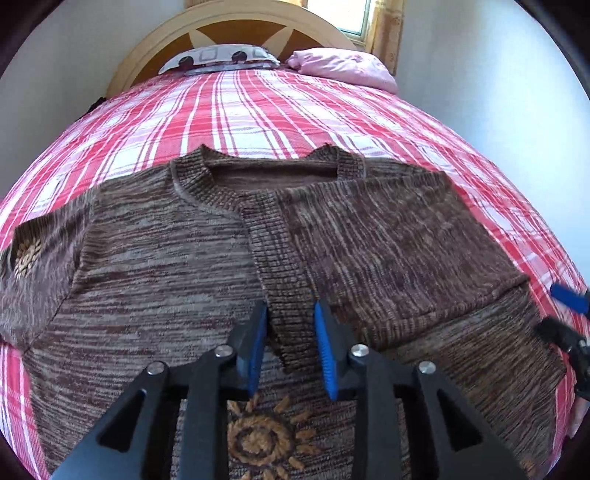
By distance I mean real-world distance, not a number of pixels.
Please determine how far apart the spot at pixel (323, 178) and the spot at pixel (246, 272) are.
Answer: I get 13.3cm.
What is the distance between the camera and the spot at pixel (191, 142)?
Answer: 25.0cm from the camera.
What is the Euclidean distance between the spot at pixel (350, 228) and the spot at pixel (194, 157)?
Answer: I get 15.9cm.
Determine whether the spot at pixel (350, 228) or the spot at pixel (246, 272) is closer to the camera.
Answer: The spot at pixel (246, 272), I think.
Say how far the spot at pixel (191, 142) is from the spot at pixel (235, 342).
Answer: My estimate is 26.6cm.
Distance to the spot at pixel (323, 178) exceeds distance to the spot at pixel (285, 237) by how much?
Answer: Just about 6.1cm.
